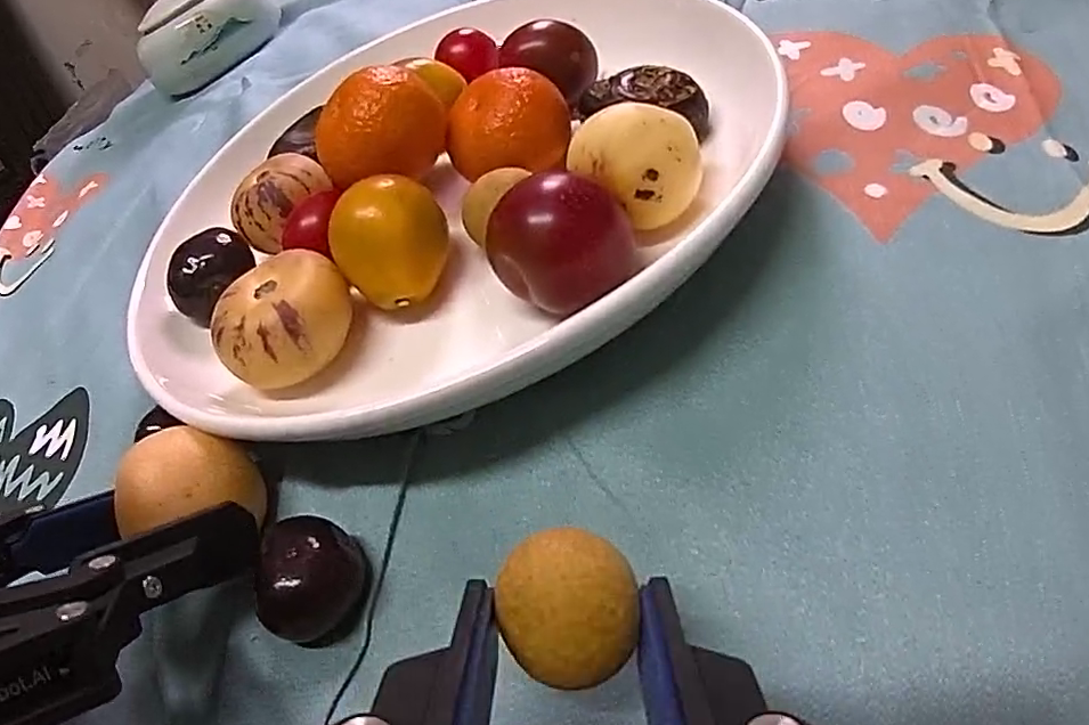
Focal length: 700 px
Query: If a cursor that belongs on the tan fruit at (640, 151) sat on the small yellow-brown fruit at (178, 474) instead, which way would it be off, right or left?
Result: left
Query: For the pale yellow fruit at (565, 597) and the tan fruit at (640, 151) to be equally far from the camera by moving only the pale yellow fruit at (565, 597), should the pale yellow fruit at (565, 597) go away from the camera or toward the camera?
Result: away from the camera
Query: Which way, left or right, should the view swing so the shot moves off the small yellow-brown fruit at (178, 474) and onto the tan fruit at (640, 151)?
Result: right
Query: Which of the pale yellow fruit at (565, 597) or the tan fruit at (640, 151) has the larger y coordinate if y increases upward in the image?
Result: the tan fruit
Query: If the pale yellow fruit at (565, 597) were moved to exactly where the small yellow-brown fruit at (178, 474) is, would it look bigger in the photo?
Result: no
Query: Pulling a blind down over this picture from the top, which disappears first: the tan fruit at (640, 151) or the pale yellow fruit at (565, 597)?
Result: the tan fruit
